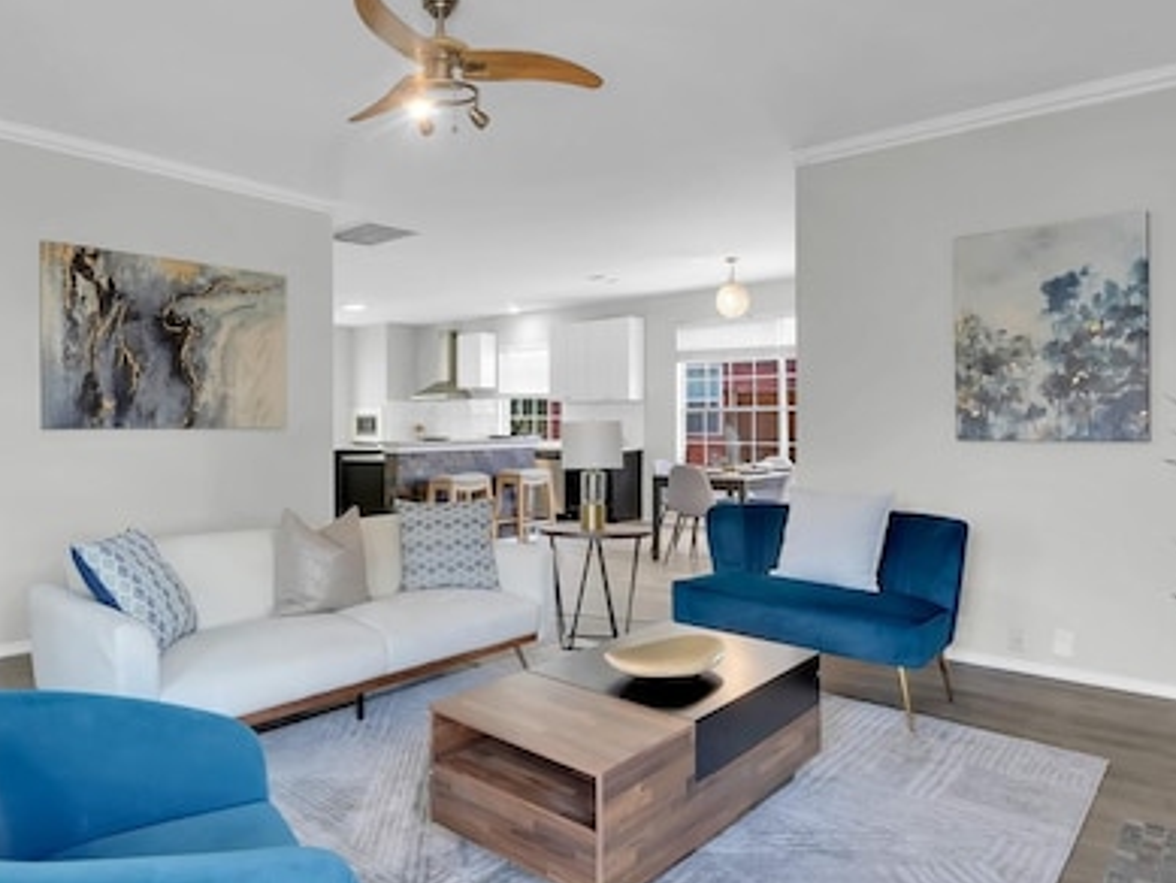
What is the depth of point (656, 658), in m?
2.71
